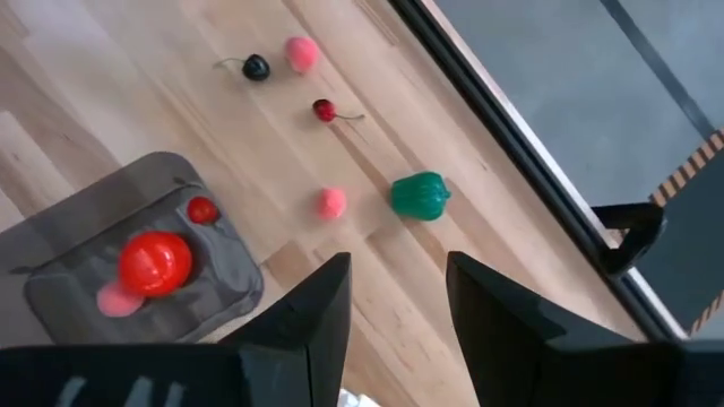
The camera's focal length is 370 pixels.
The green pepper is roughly 59 millimeters across.
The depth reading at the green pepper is 346 millimeters.
